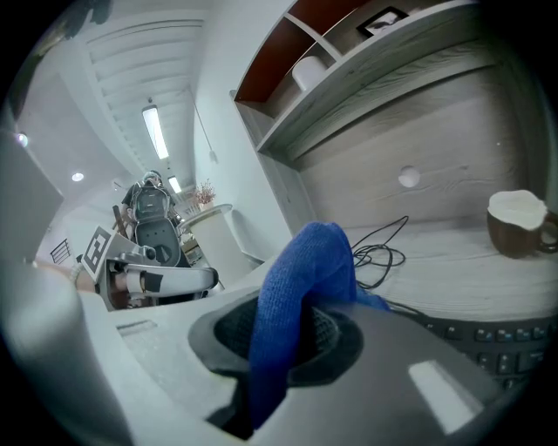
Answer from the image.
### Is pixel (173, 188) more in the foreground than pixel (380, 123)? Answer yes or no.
No.

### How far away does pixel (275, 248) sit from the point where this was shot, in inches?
42.0 inches.

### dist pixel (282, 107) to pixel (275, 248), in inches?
36.8 inches.

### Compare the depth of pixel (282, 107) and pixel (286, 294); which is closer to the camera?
Pixel (286, 294).

